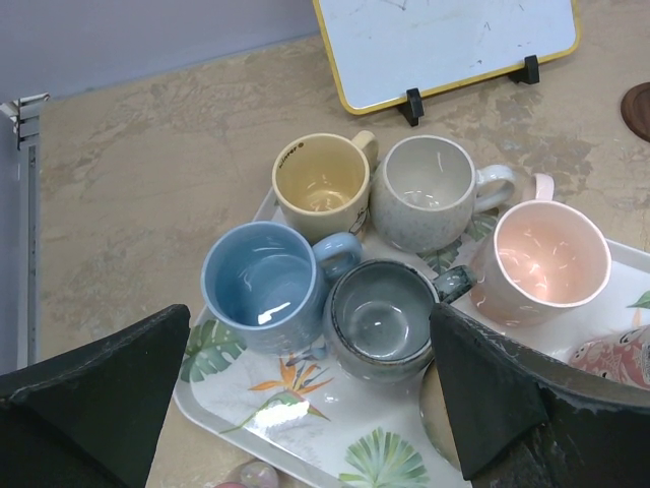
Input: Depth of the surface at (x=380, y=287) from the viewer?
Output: From the viewpoint of this photo, the surface at (x=380, y=287) is 33.6 cm away.
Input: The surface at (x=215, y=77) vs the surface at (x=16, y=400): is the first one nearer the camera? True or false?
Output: false
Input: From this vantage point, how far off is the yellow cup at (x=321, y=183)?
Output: The camera sees the yellow cup at (x=321, y=183) at a depth of 38.2 cm.
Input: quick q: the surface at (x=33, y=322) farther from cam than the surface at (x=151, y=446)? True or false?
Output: true
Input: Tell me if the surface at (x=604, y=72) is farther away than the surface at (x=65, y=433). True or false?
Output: true
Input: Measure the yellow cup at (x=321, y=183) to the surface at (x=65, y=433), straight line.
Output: Straight-line distance, the yellow cup at (x=321, y=183) to the surface at (x=65, y=433): 32.3 cm.
